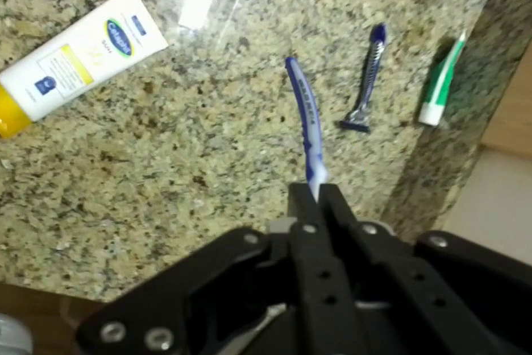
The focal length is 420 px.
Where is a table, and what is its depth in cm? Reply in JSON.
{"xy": [107, 214], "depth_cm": 42.0}
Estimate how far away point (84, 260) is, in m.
0.424
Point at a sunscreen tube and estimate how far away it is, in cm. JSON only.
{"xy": [67, 65], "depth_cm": 34.6}
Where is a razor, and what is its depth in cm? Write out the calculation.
Location: (369, 80)
Edges: (353, 130), (374, 26)
Size in the image = √((374 − 353)² + (130 − 26)²) = 106 px
Real size ≈ 12.2 cm
Distance from the camera = focal length × real size / size in the image = 420 × 12.2 / 106 = 48.3 cm
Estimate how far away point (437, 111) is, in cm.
52.5
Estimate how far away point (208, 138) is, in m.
0.440
